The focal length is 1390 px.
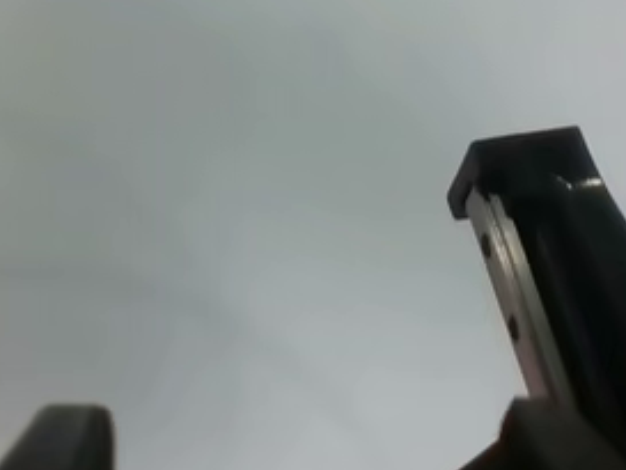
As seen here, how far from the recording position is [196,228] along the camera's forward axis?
0.442 metres

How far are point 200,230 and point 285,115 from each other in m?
0.059

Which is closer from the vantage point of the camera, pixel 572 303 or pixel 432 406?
pixel 572 303

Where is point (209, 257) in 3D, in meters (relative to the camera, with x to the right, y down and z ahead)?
(-0.033, 0.007, 0.438)

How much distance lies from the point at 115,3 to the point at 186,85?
3.9 centimetres

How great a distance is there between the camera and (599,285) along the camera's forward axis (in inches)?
7.71

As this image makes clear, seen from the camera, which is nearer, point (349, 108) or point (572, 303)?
point (572, 303)

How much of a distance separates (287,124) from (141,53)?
0.056m

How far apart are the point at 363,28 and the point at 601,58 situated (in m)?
0.102

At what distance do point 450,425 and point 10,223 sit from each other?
15.0 cm

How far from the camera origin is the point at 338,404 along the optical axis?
0.430m

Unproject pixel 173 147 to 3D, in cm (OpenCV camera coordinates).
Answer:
(-4.6, -2.8, 45.3)

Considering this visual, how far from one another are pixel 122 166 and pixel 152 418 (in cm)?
8.5

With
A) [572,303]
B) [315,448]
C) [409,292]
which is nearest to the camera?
[572,303]

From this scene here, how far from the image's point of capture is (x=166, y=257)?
0.433 meters

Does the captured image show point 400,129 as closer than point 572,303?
No

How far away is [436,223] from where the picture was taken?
0.477m

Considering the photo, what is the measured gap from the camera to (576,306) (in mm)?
200

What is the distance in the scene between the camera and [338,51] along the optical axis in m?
0.499

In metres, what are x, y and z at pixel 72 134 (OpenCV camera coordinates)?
(-0.077, -0.032, 0.442)

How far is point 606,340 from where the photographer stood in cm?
19.4

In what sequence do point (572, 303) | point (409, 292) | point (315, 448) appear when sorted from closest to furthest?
point (572, 303)
point (315, 448)
point (409, 292)

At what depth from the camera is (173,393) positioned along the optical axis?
41.2cm
